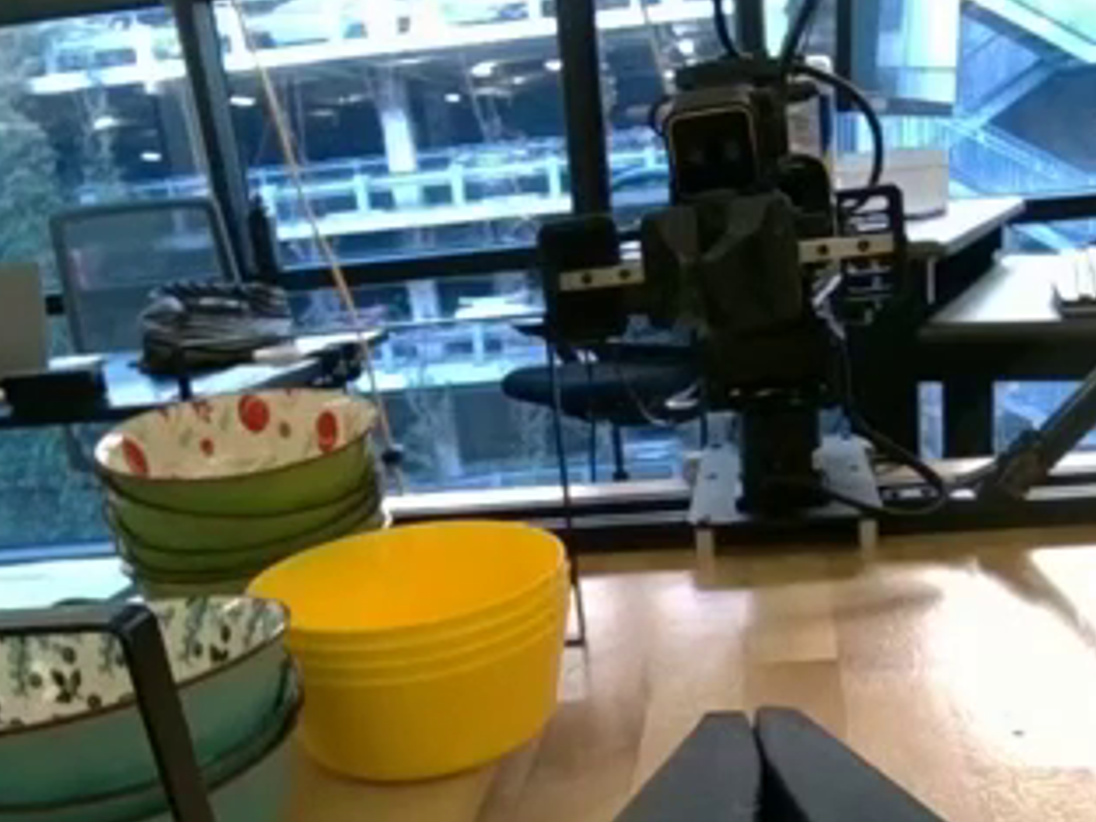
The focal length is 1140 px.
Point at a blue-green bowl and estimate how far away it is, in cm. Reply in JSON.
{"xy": [29, 760], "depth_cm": 27.1}
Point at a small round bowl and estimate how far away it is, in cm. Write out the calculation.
Pixel: (271, 473)
Edges: (96, 454), (369, 454)
Size in pixels = 369 - 96 = 273 px
Real size ≈ 11.3 cm
Distance from the camera = focal length · real size / size in pixels = 1140 · 11.3 / 273 = 47.2 cm
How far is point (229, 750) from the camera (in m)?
0.312
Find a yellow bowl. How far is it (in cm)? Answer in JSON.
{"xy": [411, 585], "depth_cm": 45.5}
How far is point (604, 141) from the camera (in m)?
1.345
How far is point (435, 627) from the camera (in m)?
0.373
